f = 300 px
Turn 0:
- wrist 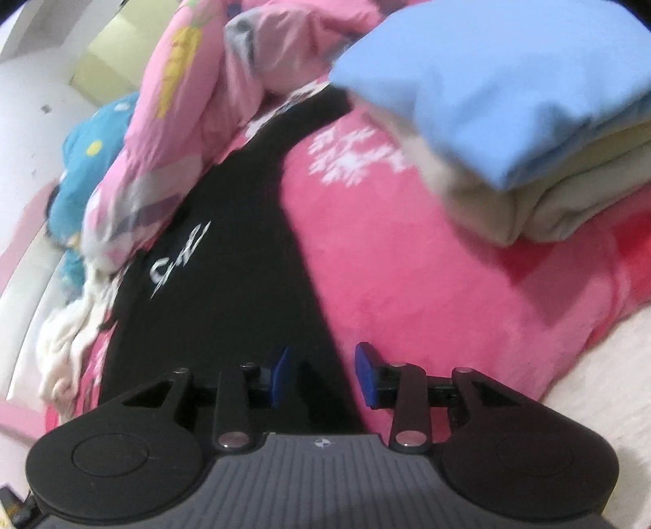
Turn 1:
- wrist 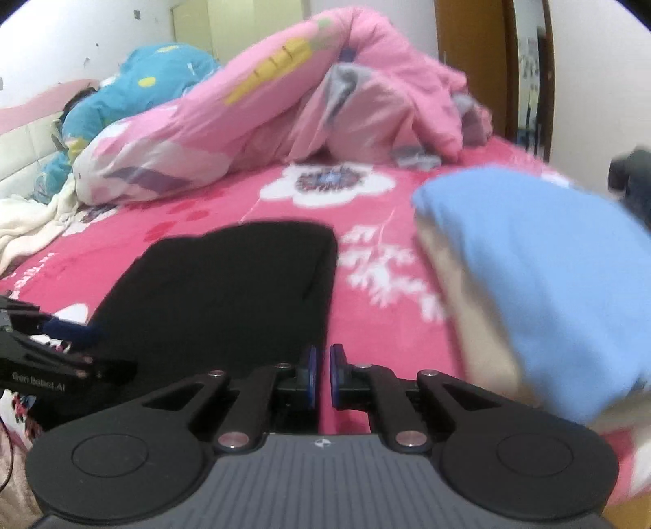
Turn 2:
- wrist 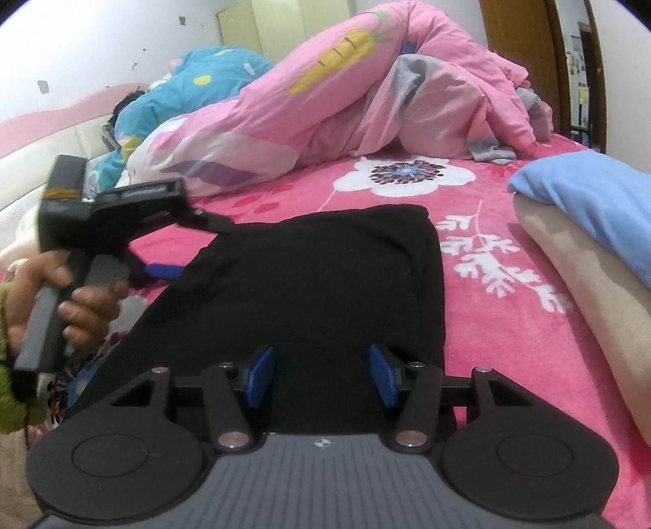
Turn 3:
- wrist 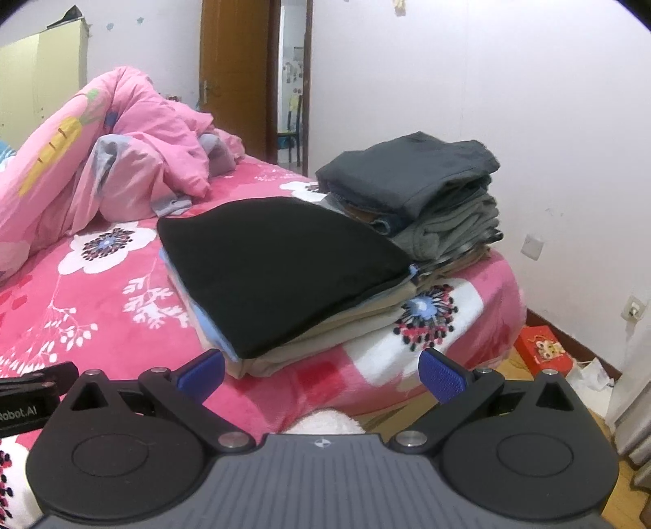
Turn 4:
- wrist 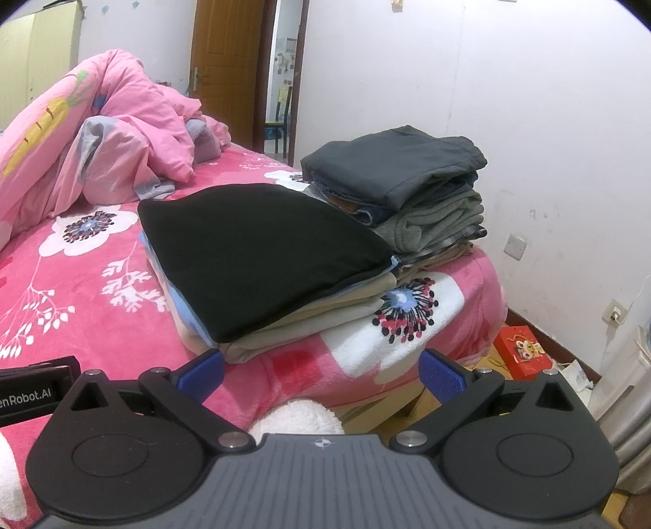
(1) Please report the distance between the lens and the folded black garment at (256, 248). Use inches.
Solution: around 11.5 inches
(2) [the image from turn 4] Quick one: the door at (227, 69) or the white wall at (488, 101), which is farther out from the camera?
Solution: the door
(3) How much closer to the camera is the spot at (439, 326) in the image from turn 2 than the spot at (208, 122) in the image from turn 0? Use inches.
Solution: 17.3 inches
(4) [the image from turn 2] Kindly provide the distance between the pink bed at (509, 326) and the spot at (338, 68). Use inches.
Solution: around 21.7 inches
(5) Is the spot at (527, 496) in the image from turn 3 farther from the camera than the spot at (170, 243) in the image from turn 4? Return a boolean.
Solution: false
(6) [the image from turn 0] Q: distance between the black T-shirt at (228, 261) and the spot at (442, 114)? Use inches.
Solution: around 10.4 inches
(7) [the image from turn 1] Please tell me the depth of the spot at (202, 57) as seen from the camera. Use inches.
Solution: around 35.1 inches
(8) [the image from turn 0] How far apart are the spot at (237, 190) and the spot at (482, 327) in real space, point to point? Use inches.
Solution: around 14.6 inches
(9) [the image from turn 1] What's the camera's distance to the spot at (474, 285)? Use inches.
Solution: around 6.2 inches
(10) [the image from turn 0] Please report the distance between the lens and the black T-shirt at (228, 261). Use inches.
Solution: around 12.2 inches
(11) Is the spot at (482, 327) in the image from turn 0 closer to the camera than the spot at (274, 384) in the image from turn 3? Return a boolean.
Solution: true
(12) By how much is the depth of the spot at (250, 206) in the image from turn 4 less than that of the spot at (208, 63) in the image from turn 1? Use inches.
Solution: 20.7 inches
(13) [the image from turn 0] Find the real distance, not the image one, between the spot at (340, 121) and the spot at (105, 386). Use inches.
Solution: around 21.1 inches
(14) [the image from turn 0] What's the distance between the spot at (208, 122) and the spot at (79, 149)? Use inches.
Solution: around 22.2 inches
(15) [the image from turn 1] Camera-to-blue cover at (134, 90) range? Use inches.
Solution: around 25.9 inches
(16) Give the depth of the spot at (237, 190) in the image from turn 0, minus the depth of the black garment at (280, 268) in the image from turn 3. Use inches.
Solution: 4.2 inches
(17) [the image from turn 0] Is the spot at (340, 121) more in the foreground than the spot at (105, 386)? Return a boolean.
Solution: true
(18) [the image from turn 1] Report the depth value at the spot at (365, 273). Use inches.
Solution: around 10.9 inches
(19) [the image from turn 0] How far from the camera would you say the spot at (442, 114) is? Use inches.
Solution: around 3.5 inches
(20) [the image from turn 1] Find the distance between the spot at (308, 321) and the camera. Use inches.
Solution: around 8.4 inches
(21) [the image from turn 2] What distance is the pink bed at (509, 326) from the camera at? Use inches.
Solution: around 6.2 inches
